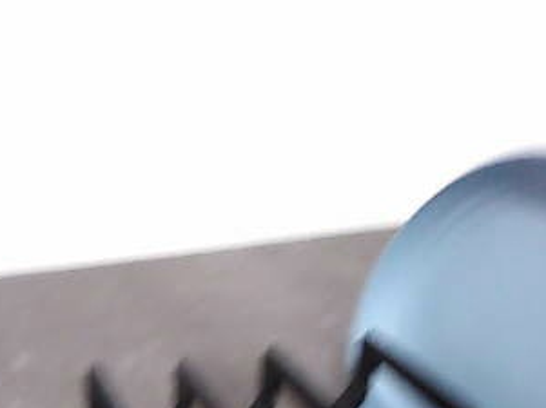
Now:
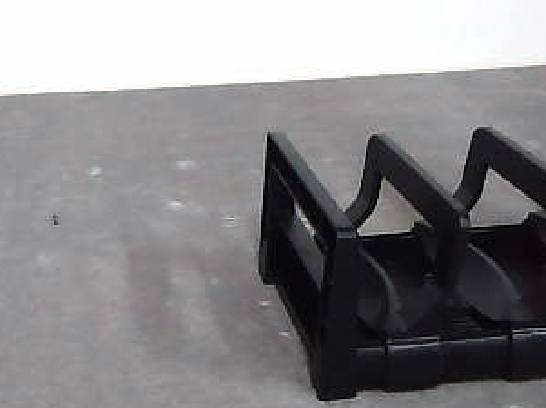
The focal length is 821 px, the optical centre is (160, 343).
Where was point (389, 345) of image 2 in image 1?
out of view
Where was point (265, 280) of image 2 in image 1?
out of view
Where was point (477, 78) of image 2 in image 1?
[280, 253]
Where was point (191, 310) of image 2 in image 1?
out of view
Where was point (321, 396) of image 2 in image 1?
out of view
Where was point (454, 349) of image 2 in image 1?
out of view
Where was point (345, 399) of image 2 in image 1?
out of view
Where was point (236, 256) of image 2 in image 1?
out of view
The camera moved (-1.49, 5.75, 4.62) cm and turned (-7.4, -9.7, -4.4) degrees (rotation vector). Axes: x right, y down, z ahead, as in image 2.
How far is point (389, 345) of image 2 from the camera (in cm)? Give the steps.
Same point in image 1: out of view, so can't triangulate
Estimated depth ≈ 35.0 cm
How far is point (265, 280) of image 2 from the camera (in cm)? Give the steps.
Same point in image 1: out of view, so can't triangulate
Estimated depth ≈ 44.3 cm
